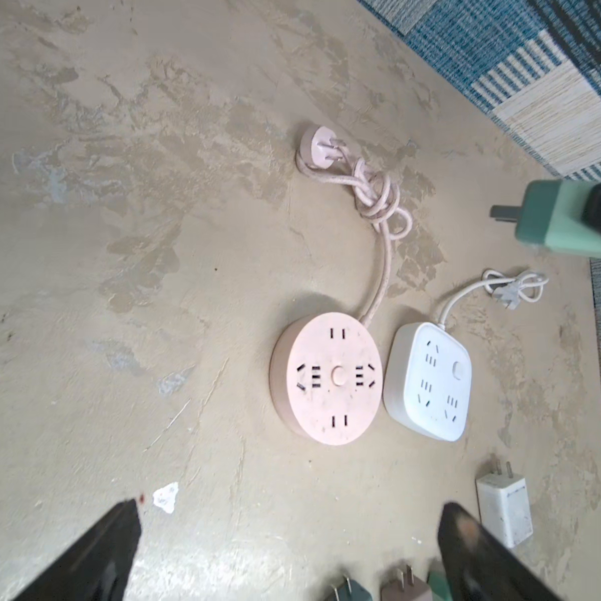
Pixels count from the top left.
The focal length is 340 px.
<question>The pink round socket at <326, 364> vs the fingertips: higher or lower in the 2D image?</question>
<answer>Higher</answer>
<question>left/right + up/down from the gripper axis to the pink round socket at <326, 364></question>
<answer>Right by 3.3 cm / down by 8.6 cm</answer>
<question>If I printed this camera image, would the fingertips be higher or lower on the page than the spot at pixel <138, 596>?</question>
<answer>Higher</answer>
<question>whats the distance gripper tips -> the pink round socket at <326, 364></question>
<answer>About 18.4 cm</answer>
